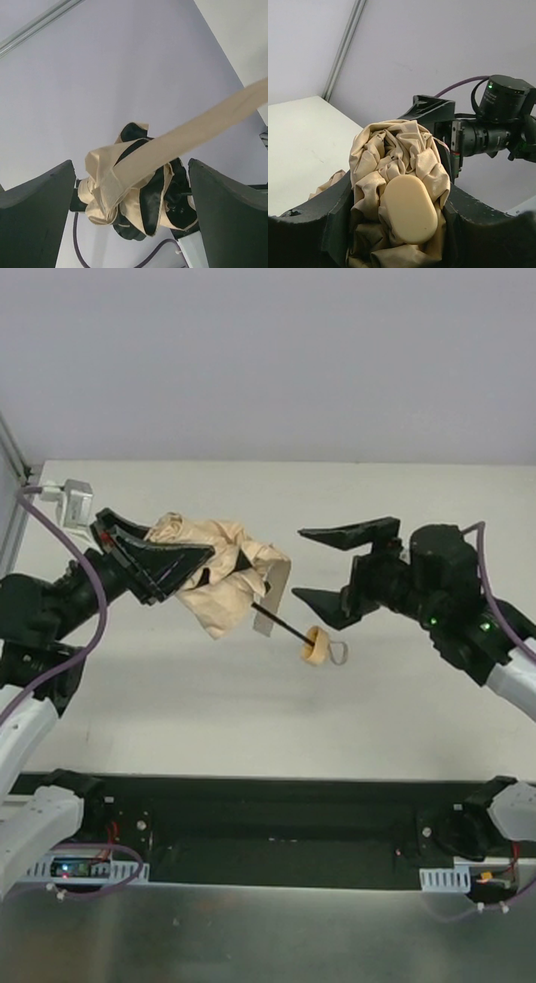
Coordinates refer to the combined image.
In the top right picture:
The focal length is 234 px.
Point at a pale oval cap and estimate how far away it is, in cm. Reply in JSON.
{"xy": [409, 209], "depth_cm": 8.3}
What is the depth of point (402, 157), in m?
0.102
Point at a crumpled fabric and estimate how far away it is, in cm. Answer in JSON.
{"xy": [397, 156], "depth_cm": 10.1}
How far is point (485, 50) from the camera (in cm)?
72.5
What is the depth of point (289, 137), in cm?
69.3
